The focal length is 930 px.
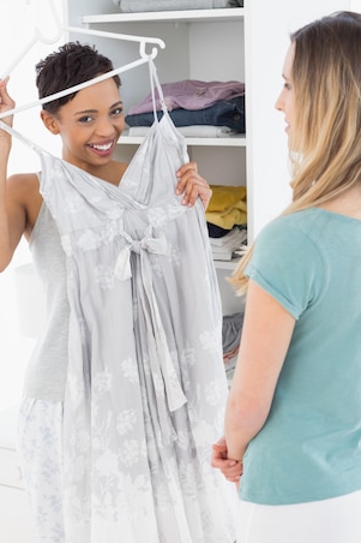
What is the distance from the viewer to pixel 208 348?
1.94 meters

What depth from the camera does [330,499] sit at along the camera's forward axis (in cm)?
134

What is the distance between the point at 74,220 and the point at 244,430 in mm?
633

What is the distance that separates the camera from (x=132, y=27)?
2.33m

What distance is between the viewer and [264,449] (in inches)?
53.9

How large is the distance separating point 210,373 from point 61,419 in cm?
33

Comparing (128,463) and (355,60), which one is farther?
(128,463)

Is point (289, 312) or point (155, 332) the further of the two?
point (155, 332)

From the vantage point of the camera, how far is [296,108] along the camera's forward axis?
1.32 metres

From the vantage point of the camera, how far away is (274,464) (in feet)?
4.43

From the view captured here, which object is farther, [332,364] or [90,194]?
[90,194]

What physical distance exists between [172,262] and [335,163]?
2.31 ft

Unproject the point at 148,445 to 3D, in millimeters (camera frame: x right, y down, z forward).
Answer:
(-67, 359, 1908)

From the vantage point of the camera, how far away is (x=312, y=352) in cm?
132

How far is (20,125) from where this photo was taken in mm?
2847

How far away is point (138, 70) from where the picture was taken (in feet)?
7.80

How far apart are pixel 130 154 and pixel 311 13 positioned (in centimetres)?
56

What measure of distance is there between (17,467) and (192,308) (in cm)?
70

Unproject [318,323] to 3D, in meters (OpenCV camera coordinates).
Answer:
(0.19, 0.07, 1.30)

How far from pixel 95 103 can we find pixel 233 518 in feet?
3.11

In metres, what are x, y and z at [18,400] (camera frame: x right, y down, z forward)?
(-0.53, 0.42, 3.04)
